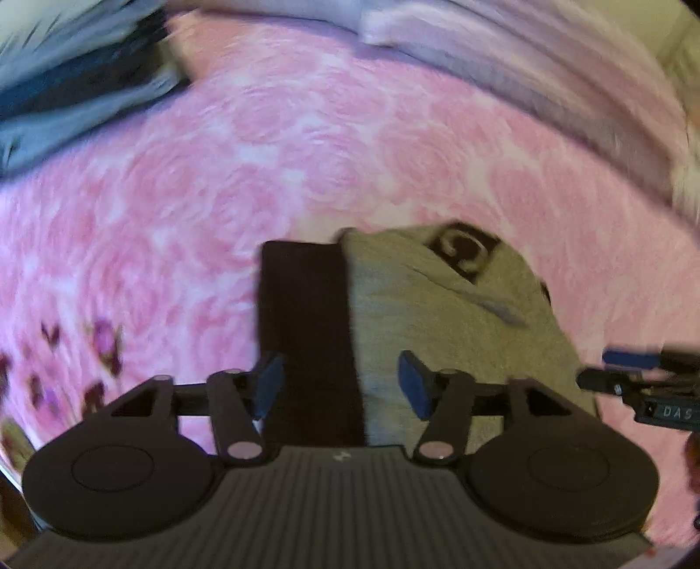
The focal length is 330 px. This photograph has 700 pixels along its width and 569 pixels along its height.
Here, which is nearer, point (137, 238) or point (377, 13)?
point (137, 238)

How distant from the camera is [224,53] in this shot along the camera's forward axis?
43.0 cm

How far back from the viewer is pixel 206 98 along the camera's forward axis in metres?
0.373

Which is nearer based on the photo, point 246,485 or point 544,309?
point 246,485

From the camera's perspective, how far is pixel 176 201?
293 millimetres

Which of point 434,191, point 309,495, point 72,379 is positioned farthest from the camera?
point 434,191

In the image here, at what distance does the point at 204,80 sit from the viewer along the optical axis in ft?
1.280

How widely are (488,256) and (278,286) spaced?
17.2 centimetres

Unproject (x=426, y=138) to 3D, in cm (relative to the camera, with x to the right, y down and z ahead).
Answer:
(11.3, -19.3, 39.4)

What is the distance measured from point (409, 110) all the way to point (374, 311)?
13.45 inches

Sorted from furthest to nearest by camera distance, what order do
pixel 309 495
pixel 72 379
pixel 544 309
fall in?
pixel 544 309 → pixel 72 379 → pixel 309 495

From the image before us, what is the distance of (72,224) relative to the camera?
260mm

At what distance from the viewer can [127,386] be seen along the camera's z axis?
211mm

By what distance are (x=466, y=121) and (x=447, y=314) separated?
0.359m

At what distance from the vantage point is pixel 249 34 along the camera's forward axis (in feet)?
1.532

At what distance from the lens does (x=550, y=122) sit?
18.67 inches

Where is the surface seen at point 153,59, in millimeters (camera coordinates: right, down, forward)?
(-237, -280, 285)

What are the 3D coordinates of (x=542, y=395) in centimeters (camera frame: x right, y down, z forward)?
(5.9, 3.3, 7.8)

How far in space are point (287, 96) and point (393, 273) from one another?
32.3cm

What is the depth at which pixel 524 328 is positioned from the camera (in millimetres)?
243

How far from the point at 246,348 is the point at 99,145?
343mm

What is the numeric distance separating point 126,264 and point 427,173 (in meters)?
0.341

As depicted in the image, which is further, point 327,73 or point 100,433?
point 327,73
